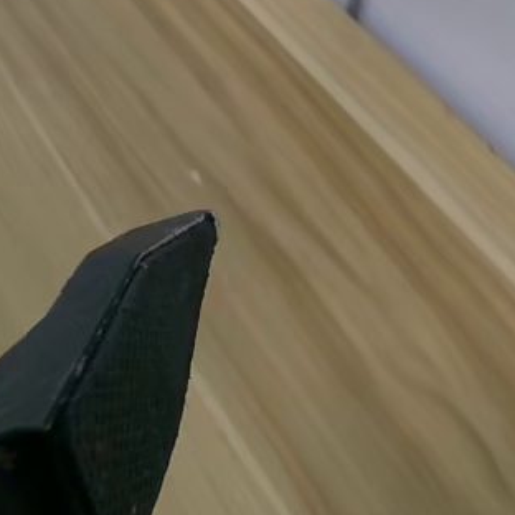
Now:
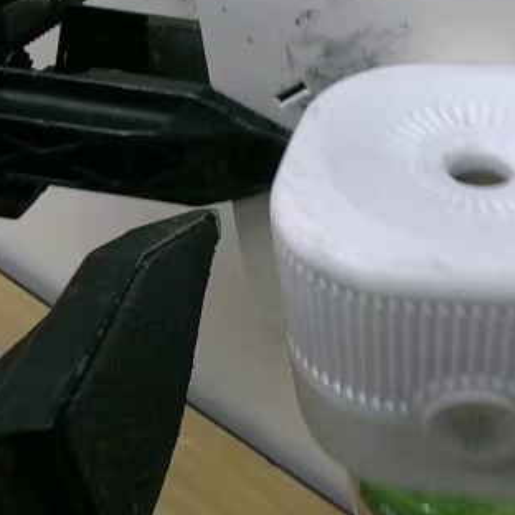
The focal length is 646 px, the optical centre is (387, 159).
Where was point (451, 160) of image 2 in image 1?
out of view
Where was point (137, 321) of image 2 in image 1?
on the gripper
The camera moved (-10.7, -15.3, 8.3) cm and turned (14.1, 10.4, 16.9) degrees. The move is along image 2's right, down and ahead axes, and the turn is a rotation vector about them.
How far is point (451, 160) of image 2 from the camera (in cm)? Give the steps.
Same point in image 1: out of view, so can't triangulate
Depth by eye ≈ 8.9 cm
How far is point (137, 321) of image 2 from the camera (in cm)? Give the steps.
Same point in image 1: it moves with the camera, so can't triangulate
Depth by eye ≈ 7.1 cm
